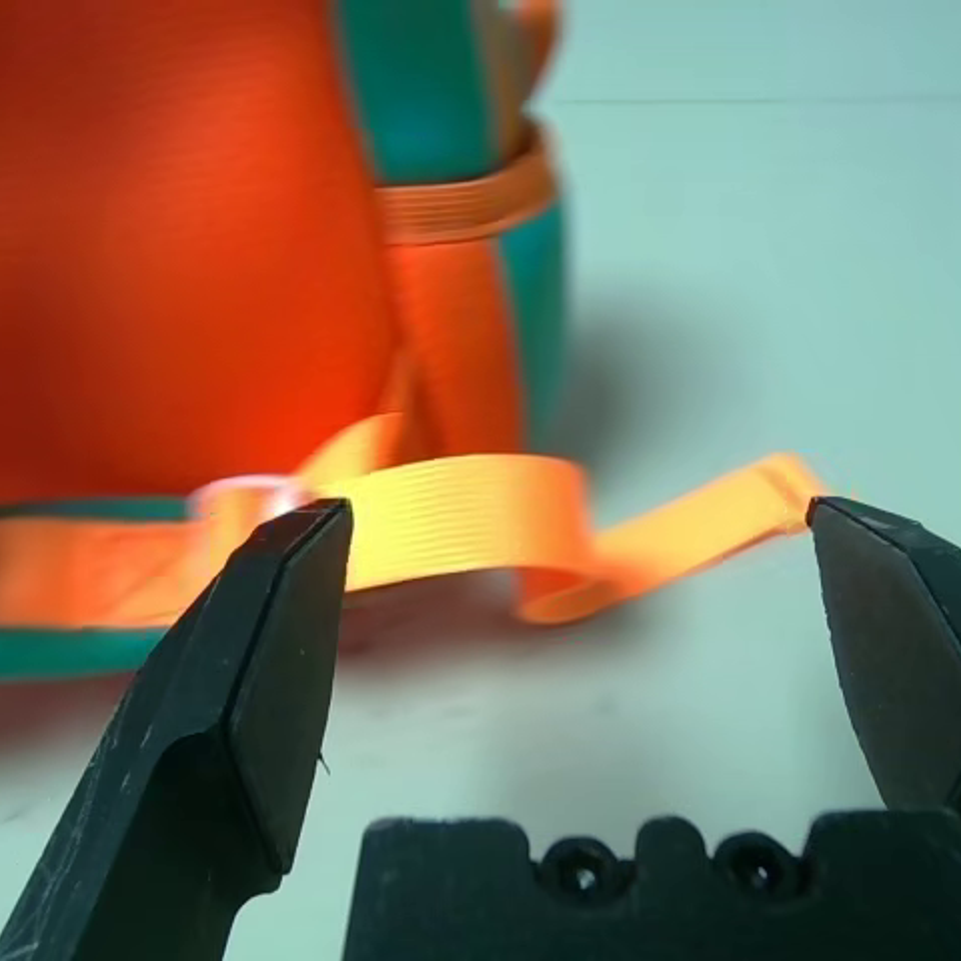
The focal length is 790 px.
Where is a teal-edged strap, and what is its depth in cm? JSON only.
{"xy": [413, 51], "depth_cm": 15.6}
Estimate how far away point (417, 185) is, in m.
0.17
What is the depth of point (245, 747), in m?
0.08
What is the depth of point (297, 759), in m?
0.10
